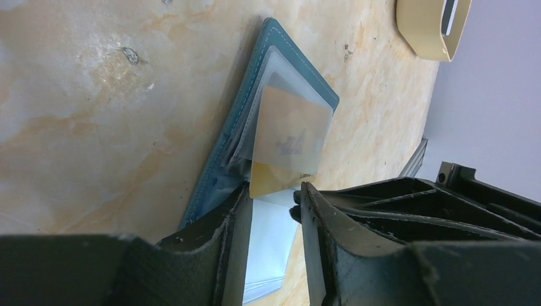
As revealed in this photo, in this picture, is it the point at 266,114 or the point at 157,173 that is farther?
the point at 266,114

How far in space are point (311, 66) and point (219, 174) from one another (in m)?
0.089

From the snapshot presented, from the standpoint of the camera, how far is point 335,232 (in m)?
0.080

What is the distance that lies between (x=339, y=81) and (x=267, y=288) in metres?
0.166

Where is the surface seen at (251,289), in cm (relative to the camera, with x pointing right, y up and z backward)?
(-1.6, -9.1, -18.2)

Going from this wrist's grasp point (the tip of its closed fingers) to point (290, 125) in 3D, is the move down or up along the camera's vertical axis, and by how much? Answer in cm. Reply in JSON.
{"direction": "up", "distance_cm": 3.5}

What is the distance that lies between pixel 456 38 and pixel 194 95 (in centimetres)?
41.3

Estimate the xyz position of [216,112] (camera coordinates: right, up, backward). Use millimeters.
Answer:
(-27, 18, -126)

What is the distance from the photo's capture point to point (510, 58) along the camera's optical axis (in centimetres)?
54.8

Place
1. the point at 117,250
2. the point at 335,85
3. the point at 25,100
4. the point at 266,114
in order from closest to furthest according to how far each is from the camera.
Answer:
the point at 117,250
the point at 25,100
the point at 266,114
the point at 335,85

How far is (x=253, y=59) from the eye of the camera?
129mm

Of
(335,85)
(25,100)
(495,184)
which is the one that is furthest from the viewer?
(495,184)

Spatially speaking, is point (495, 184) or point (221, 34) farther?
point (495, 184)

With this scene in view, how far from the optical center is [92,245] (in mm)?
33

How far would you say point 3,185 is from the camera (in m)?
0.074

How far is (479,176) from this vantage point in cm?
67.0

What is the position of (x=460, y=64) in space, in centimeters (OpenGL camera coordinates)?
(41.1, 19.6, -60.2)

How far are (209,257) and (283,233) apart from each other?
14.3 cm

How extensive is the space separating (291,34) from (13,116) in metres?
0.126

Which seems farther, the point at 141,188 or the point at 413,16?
the point at 413,16

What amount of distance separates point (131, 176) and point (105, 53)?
1.70 inches

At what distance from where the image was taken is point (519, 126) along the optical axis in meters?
0.582

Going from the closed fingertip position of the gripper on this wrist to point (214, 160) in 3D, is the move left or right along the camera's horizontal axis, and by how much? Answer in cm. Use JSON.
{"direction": "left", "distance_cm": 2.8}

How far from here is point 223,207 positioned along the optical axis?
105 millimetres

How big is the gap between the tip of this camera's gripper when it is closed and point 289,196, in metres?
0.036

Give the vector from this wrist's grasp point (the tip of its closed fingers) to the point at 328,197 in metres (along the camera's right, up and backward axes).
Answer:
(0.030, -0.006, -0.005)

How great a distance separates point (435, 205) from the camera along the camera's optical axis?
152 millimetres
